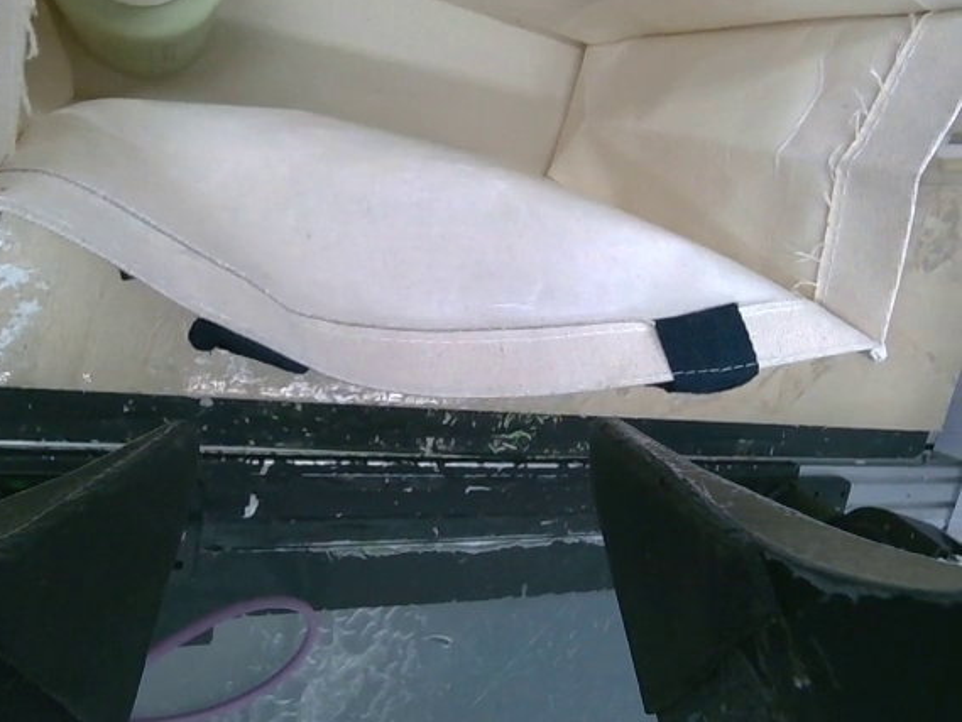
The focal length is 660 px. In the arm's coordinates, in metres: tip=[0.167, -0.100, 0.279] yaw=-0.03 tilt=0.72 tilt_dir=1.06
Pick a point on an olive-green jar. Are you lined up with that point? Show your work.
Olive-green jar: at (136, 4)
Going straight down, the gripper lands at: (334, 373)
Error right in the image: about -0.047 m
Error up in the image: about 0.117 m
Image right, in the arm's axes = (cos(yaw), sin(yaw)) = (cos(-0.03), sin(-0.03)) = (1.000, -0.030)
Image up, in the arm's axes = (-sin(yaw), cos(yaw)) = (0.030, 1.000)
Move = error right * image right + error up * image up = -0.047 * (1.000, -0.030) + 0.117 * (0.030, 1.000) = (-0.043, 0.118) m
Goal = tip + move = (0.167, -0.100) + (-0.043, 0.118) = (0.124, 0.018) m
Distance to move = sqrt((-0.043)^2 + 0.118^2) = 0.126 m
Lined up (within 0.02 m)? 0.126 >= 0.02, so no
